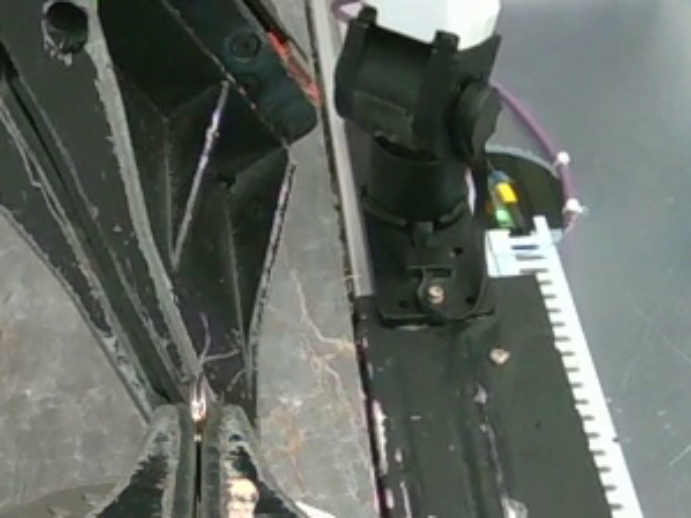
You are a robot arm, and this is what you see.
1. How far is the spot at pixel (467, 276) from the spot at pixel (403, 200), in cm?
Around 6.0 centimeters.
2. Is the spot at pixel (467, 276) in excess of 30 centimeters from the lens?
Yes.
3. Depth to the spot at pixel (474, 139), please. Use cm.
It's about 56.2 centimeters away.
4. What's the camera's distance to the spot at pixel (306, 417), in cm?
The spot at pixel (306, 417) sits about 56.0 centimeters away.
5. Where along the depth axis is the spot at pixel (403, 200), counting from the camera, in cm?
Looks like 62.2 centimeters.
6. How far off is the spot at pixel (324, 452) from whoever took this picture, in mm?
Maybe 545 millimeters.
